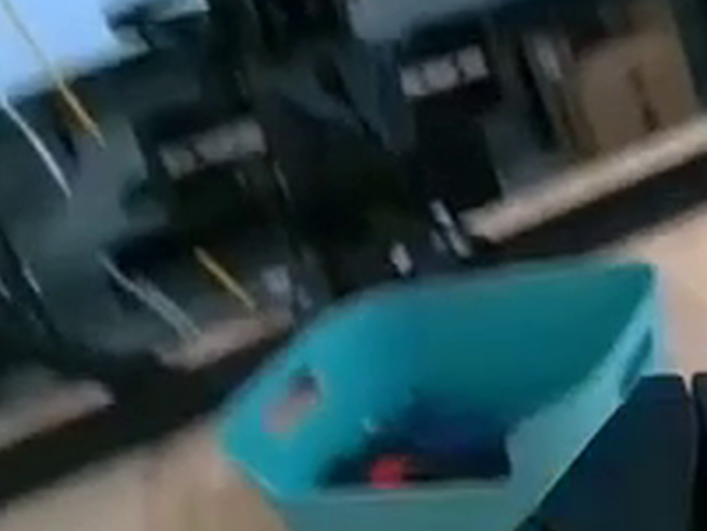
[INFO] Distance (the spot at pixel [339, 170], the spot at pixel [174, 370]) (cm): 25.6
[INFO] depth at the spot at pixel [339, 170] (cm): 59.1
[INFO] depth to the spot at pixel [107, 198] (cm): 125.0
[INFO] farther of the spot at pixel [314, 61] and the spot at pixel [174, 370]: spot at pixel [174, 370]
